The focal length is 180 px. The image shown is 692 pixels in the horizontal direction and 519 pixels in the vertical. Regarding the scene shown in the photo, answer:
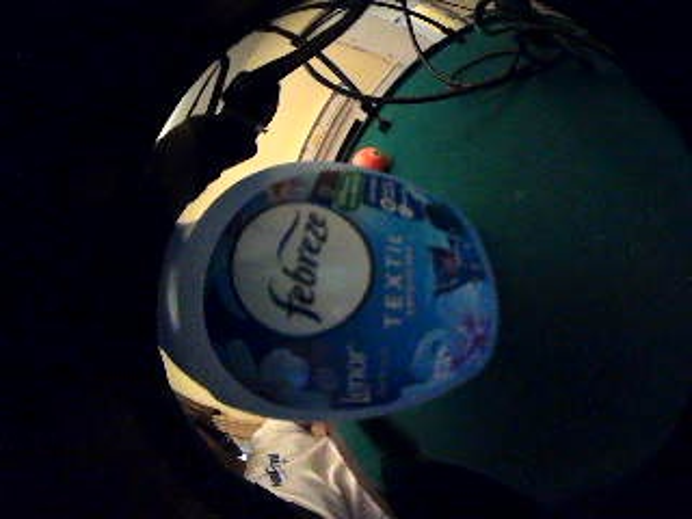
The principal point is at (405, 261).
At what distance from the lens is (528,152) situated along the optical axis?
0.264 feet

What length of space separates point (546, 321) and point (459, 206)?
0.099 metres

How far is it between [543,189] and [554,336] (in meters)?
0.076

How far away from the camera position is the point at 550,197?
0.069 meters

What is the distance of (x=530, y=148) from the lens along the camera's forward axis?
79 millimetres

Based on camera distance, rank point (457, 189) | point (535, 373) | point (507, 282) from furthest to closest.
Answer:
point (457, 189)
point (507, 282)
point (535, 373)

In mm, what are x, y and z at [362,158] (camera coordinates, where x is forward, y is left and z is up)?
(242, 68, 161)

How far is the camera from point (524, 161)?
3.29 inches

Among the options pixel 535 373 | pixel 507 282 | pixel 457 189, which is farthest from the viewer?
pixel 457 189

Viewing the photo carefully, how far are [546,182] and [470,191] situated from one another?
5.9 centimetres

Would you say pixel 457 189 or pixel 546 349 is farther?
pixel 457 189

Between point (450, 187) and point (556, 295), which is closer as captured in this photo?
point (556, 295)

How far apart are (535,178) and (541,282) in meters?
0.060

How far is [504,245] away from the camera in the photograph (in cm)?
9.1

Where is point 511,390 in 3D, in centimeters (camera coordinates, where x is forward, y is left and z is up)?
(6.5, -5.5, -6.7)

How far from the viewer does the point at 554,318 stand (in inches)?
2.33

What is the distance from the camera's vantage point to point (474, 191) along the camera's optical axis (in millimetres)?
118

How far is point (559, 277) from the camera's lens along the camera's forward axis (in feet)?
0.201

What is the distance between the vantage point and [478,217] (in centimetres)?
11.1

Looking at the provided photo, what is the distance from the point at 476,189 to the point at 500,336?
10.0cm

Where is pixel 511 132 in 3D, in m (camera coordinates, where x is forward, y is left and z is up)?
(0.091, -0.077, 0.095)

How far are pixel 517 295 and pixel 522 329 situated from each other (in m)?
0.018
